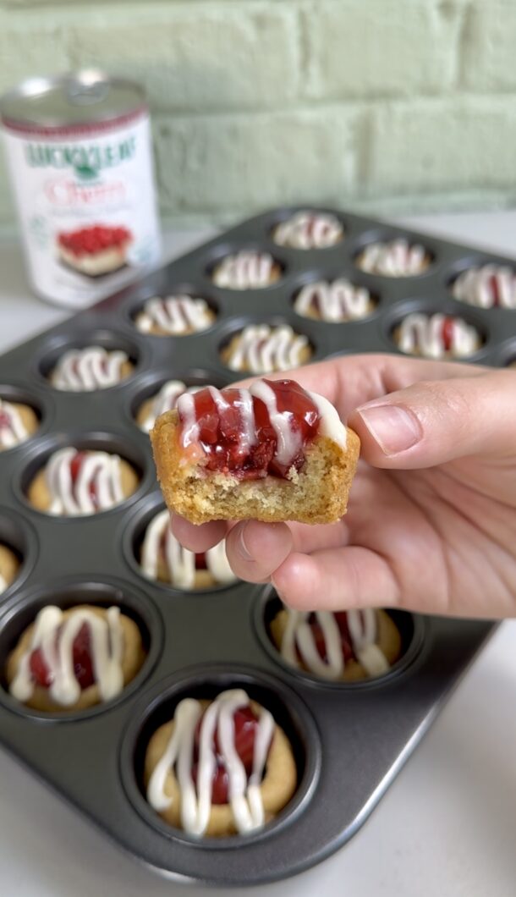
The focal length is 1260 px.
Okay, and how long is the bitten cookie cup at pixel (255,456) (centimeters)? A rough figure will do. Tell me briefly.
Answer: I make the bitten cookie cup at pixel (255,456) about 4 cm.
